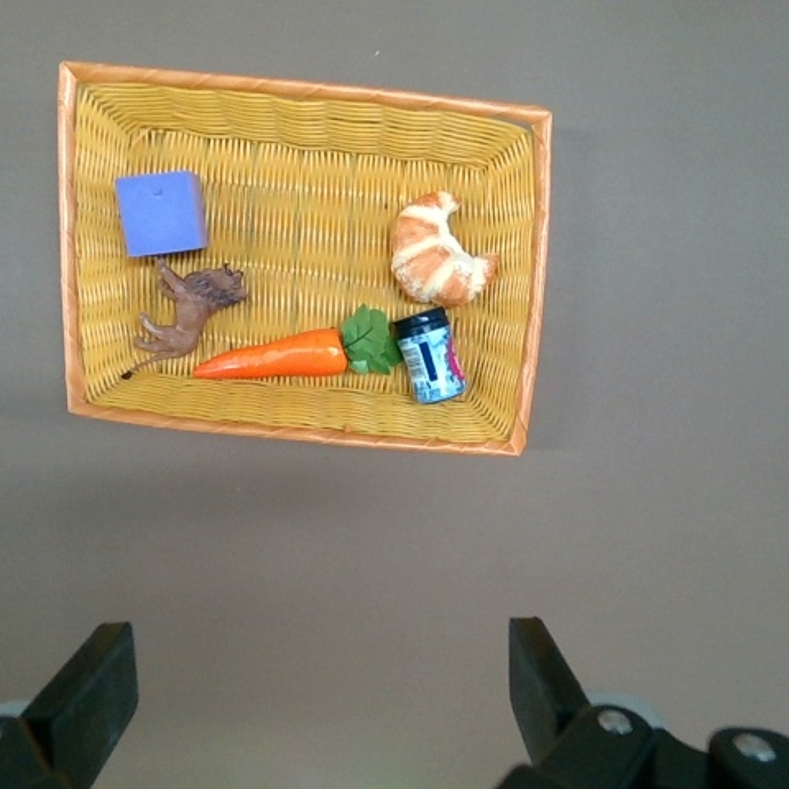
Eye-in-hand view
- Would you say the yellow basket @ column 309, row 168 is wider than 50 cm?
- No.
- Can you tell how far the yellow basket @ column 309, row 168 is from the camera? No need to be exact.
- Around 57 cm.
